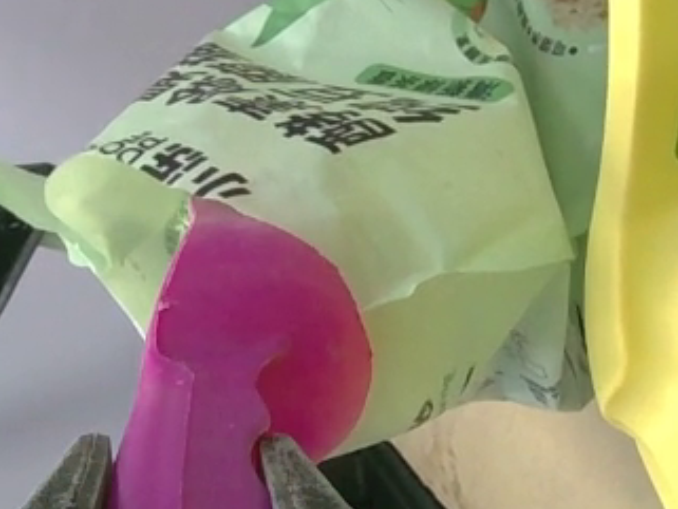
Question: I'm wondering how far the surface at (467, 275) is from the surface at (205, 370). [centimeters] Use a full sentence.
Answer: The surface at (205, 370) and the surface at (467, 275) are 10.1 centimeters apart.

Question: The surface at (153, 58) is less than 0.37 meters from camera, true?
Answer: No.

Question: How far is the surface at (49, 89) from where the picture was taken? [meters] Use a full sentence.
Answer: The estimated depth of the surface at (49, 89) from the camera is 0.831 meters.

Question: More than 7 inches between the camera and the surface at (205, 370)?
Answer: No.

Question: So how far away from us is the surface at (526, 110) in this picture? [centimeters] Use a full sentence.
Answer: Relative to the camera, the surface at (526, 110) sits at a depth of 26.2 centimeters.

